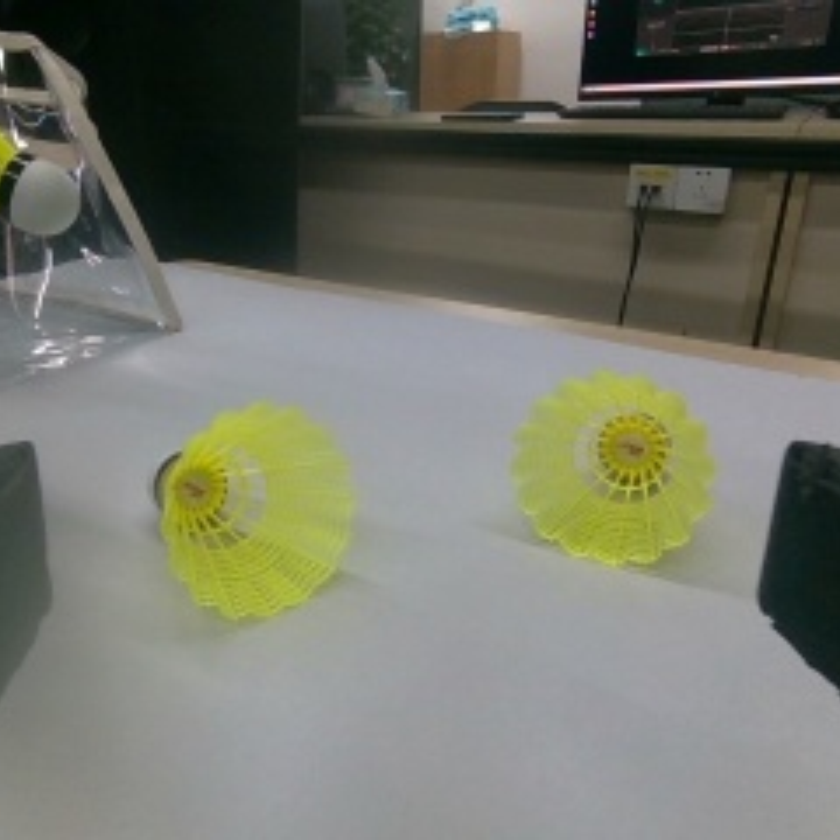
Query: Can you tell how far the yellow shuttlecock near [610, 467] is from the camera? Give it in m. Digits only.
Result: 0.260
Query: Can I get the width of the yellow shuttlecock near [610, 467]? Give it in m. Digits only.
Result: 0.061
